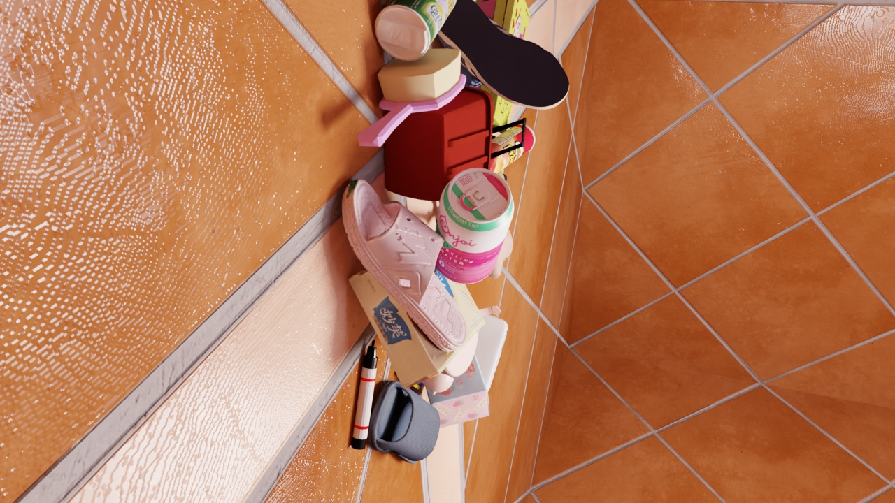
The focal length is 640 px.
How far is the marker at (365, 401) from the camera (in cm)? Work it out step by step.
Edge pixels: (372, 341), (358, 449)
Real span parallel to the image plane ≈ 14.4 cm
Span in the image = sqrt((372 - 358)^2 + (449 - 341)^2) = 109 px
Distance = focal length * real span / span in the image = 640 * 14.4 / 109 = 84.6 cm
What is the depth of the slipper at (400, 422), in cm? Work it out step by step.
Edge pixels: (372, 409), (438, 435)
Real span parallel to the image plane ≈ 10.8 cm
Span in the image = sqrt((438 - 372)^2 + (435 - 409)^2) = 71 px
Distance = focal length * real span / span in the image = 640 * 10.8 / 71 = 97.4 cm
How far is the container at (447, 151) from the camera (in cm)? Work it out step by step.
Edge pixels: (385, 188), (505, 128)
Real span parallel to the image plane ≈ 18.2 cm
Span in the image = sqrt((505 - 385)^2 + (188 - 128)^2) = 134 px
Distance = focal length * real span / span in the image = 640 * 18.2 / 134 = 86.9 cm
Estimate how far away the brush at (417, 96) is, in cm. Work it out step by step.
Edge pixels: (357, 137), (460, 71)
Real span parallel to the image plane ≈ 14.1 cm
Span in the image = sqrt((460 - 357)^2 + (137 - 71)^2) = 122 px
Distance = focal length * real span / span in the image = 640 * 14.1 / 122 = 74.0 cm
